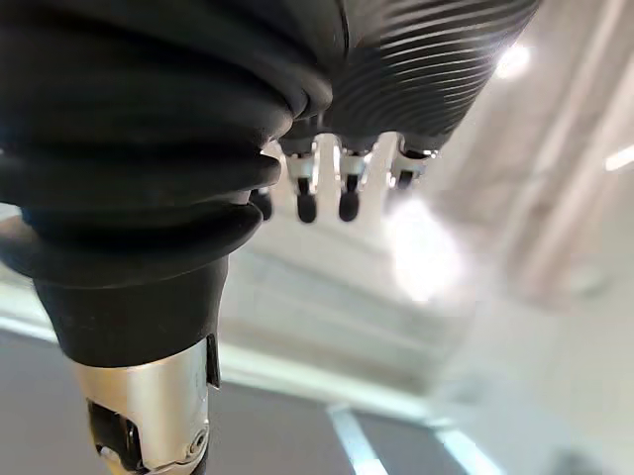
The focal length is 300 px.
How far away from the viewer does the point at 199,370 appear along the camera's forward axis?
3.59 inches

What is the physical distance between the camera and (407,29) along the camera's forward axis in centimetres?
6.4

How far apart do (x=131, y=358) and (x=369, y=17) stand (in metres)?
0.094

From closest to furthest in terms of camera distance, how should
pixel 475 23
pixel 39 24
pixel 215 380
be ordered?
pixel 39 24 → pixel 475 23 → pixel 215 380

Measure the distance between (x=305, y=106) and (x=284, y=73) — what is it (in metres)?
0.014

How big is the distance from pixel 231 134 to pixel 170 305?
1.70 inches

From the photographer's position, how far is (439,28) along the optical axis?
6.4 centimetres

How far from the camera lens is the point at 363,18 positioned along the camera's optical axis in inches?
2.36

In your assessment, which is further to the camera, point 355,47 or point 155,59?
point 355,47

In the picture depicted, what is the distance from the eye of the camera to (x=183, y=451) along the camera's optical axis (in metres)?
0.092

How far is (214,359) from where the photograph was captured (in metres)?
0.097

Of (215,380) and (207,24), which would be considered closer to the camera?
(207,24)

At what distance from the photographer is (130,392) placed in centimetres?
7.9

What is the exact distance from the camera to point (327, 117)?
91 millimetres

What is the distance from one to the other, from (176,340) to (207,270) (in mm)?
20

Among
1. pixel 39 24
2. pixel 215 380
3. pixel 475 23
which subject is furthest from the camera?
pixel 215 380

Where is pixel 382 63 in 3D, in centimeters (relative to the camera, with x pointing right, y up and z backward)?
(1.7, 4.4, -7.1)

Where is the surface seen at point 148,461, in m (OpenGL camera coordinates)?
(-0.047, -0.062, -0.087)

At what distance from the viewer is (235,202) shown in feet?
0.237

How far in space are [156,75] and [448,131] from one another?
84 mm

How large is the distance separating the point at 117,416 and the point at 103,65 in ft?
0.281

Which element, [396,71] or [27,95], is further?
[396,71]

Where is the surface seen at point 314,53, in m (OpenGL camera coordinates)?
(0.001, 0.039, -0.060)
